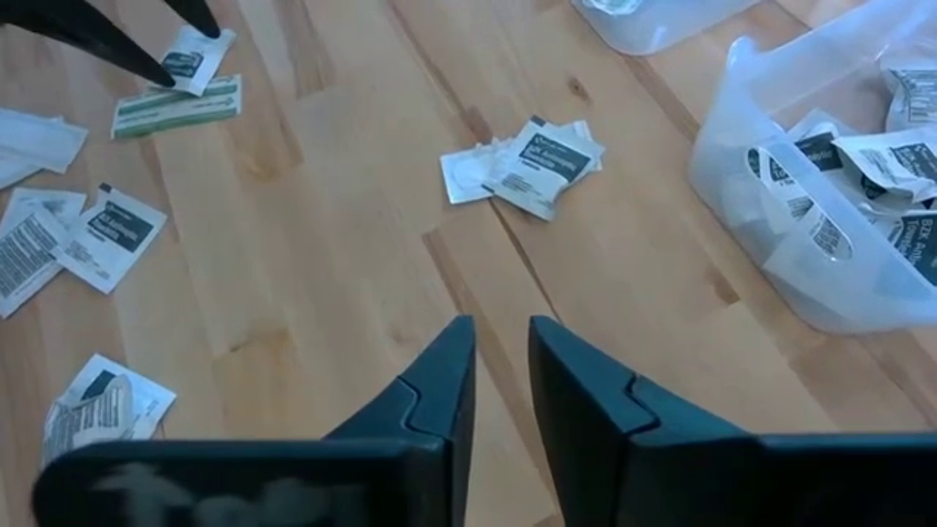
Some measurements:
[request] what's the side-to-side gap from the fingers to the white printed packet at <119, 226>
Use a full sentence.
[reply] The side offset from the fingertips to the white printed packet at <119, 226> works out to 22.3 centimeters to the left.
[request] Tell me how much farther the gripper must advance to line up with the white printed packet at <119, 226>. Use a full sentence.
[reply] The gripper's remaining advance to be level with the white printed packet at <119, 226> is 18.2 centimeters.
